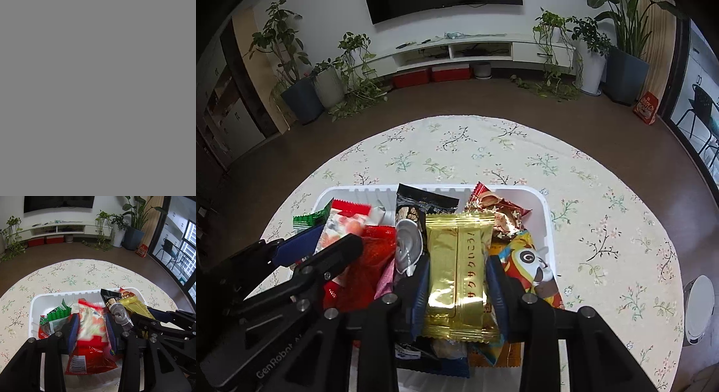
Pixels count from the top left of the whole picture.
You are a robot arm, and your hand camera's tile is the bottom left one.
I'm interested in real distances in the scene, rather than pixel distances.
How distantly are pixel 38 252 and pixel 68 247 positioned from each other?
570 millimetres

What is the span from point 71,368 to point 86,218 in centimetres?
205.0

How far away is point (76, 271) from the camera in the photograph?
29.1 cm

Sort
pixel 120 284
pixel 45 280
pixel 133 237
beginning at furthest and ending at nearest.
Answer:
pixel 133 237
pixel 120 284
pixel 45 280

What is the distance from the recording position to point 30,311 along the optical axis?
14.8 cm

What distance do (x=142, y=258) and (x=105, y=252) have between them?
91.2 centimetres

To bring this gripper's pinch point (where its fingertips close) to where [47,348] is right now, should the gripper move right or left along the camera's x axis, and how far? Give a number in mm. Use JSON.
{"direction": "left", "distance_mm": 29}

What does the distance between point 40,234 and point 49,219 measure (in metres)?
0.344

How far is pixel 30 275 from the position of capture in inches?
9.69

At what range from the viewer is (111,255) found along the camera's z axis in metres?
1.506

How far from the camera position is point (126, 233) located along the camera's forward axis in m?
1.661

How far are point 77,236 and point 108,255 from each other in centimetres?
82.3

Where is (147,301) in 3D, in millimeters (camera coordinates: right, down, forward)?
(163, 24, 272)

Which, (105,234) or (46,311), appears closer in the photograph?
(46,311)

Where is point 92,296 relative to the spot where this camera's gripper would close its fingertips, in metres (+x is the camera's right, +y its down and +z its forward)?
(-0.005, -0.026, 0.091)

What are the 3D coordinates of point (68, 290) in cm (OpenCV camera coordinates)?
(-7.6, -0.9, 23.4)

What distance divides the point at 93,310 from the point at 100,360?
0.073m

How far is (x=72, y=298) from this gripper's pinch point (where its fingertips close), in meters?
0.094

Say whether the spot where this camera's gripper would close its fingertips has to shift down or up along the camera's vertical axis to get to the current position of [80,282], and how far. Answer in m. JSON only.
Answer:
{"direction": "up", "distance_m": 0.065}

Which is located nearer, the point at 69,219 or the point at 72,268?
the point at 72,268

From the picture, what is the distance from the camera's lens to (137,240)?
1.727 m

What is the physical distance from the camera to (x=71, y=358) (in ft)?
0.324

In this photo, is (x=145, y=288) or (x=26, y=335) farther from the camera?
(x=145, y=288)

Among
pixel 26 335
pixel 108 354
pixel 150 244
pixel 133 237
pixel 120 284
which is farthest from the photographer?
pixel 150 244

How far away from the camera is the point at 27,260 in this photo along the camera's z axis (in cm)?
105.5

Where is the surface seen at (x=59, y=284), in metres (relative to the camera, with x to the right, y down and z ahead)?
(-0.105, -0.025, 0.243)

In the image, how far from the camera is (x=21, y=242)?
1099mm
